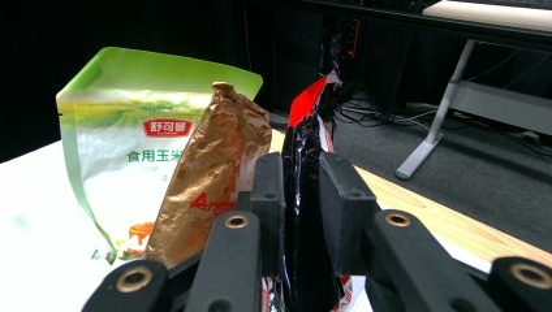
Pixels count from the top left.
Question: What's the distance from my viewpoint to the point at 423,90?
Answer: 1852 millimeters

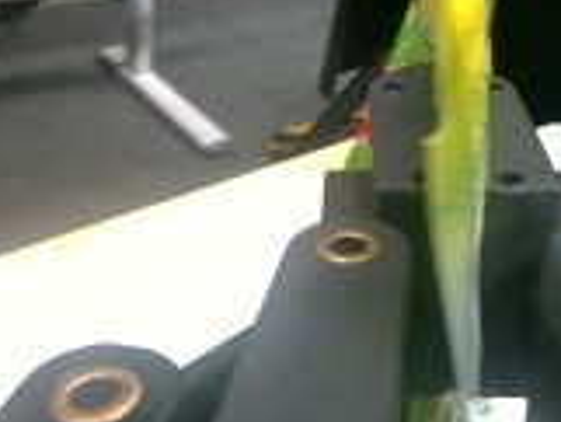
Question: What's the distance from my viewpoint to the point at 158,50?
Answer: 2031 millimeters

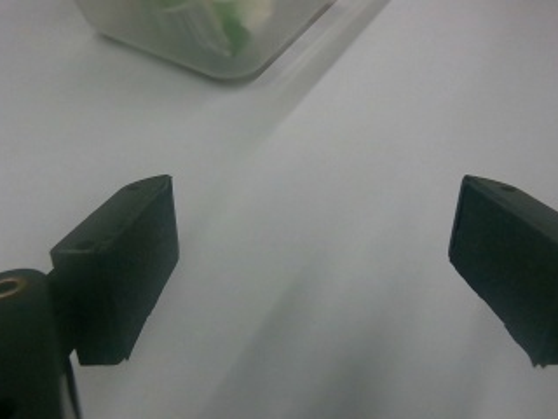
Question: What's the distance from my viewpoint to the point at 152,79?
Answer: 219 millimeters

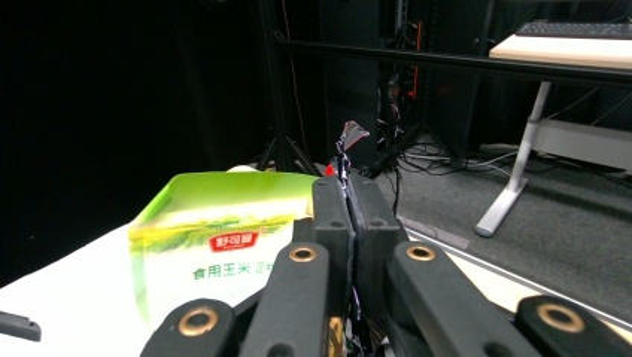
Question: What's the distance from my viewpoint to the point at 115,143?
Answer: 1114 millimeters

